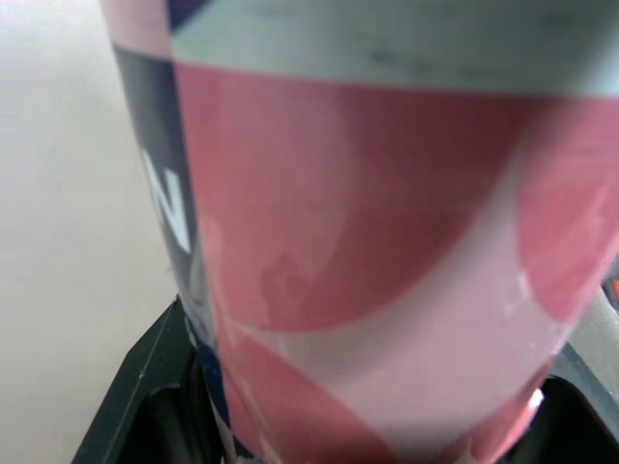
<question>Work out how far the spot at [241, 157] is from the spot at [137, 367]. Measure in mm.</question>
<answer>41 millimetres</answer>
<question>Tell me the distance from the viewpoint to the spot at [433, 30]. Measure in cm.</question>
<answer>4.6 centimetres</answer>
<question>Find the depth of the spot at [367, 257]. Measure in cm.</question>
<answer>5.0 centimetres</answer>
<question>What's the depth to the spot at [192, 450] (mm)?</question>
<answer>66 millimetres</answer>
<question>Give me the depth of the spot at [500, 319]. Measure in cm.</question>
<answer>5.8 centimetres</answer>
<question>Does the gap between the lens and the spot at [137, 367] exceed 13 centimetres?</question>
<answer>no</answer>
